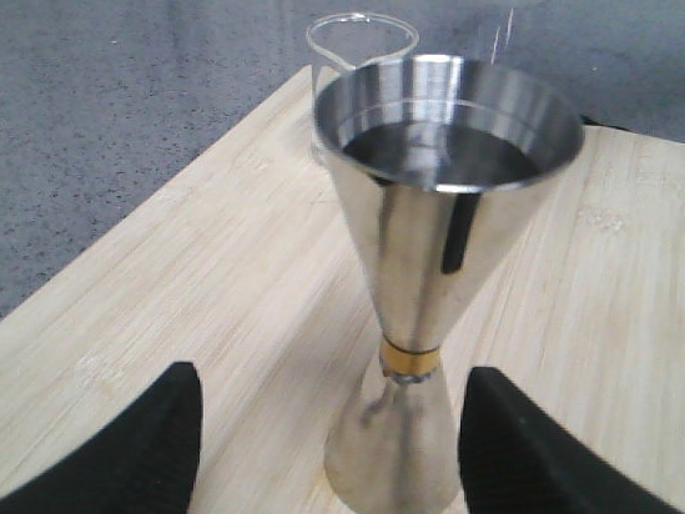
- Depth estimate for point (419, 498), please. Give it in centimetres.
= 17.7
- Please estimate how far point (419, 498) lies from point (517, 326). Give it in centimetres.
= 7.8
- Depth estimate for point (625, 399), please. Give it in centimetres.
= 20.6
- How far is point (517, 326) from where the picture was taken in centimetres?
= 22.8
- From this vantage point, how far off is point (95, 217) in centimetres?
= 29.4
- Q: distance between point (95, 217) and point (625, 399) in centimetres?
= 23.8
